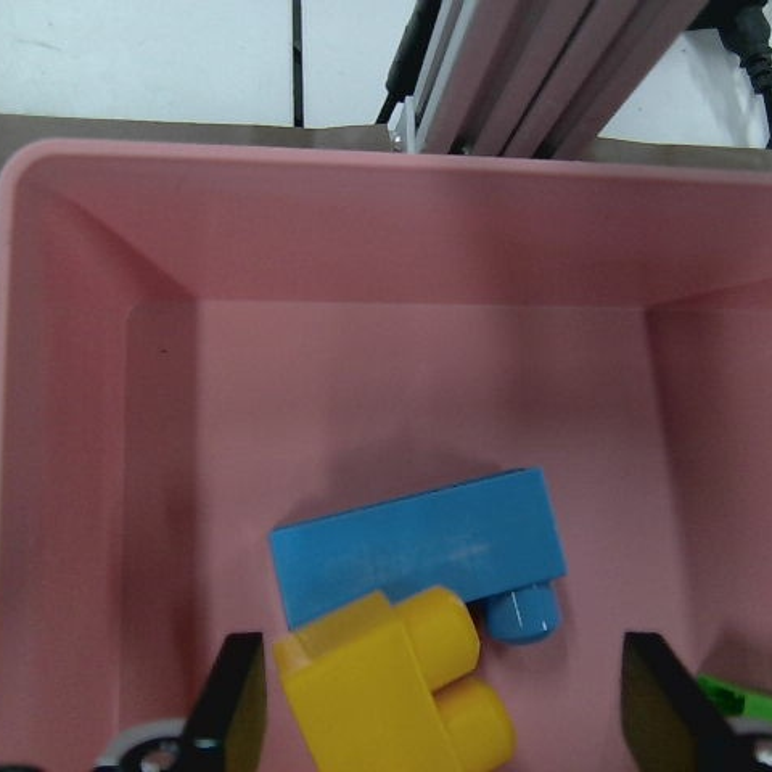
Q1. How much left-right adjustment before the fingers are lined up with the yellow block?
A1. Left: 2 cm

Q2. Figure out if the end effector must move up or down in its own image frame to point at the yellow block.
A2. Down

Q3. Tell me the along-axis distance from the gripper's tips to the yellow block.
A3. Around 7 cm

